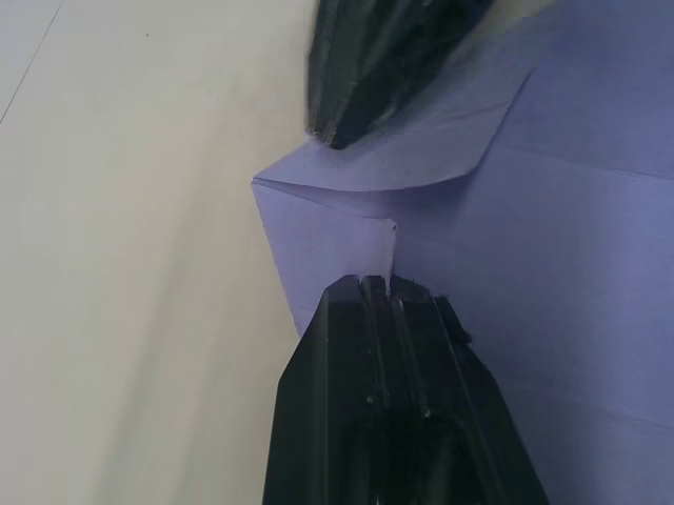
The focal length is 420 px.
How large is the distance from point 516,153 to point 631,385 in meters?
0.056

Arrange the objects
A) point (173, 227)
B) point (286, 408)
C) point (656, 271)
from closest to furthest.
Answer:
point (286, 408) → point (656, 271) → point (173, 227)

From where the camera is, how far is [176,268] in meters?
0.121

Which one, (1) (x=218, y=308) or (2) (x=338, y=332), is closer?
(2) (x=338, y=332)

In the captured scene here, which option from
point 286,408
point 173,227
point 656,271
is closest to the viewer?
point 286,408

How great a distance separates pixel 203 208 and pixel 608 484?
117 mm

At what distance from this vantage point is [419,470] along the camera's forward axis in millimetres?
56

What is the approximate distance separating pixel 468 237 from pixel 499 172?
0.060 feet

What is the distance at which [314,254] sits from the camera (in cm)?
10.2

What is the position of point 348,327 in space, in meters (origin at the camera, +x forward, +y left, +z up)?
(0.067, -0.002, -0.012)

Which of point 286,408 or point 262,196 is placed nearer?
point 286,408

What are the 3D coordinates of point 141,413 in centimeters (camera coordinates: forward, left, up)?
(11.0, 5.2, -4.3)

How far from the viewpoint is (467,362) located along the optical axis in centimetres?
6.4

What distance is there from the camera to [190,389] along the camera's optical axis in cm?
10.8

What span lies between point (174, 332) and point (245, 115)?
6.9cm

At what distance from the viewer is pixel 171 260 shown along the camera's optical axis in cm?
12.2

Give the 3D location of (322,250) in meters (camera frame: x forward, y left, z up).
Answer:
(0.101, 0.004, 0.000)

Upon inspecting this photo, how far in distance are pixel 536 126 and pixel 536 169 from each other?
0.036ft

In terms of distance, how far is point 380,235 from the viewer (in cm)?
9.9

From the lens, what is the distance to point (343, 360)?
62 millimetres

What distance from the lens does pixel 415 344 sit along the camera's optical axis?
6.4cm

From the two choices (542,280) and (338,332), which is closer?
(338,332)
